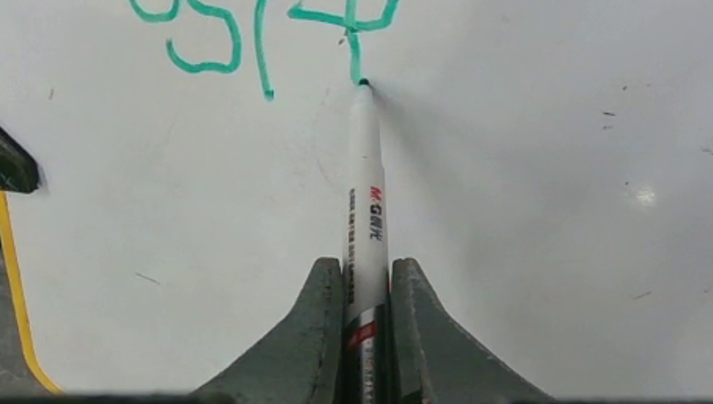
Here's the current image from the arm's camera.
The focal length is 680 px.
Q1. Check which of the point at 143,223 and the point at 408,173 is farther from the camera.
A1. The point at 143,223.

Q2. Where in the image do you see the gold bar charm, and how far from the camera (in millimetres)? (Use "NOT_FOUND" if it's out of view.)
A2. NOT_FOUND

Q3. Locate the marker and estimate the distance from the camera (millimetres). (Use "NOT_FOUND" if it's out of view.)
A3. 361,177, 157 mm

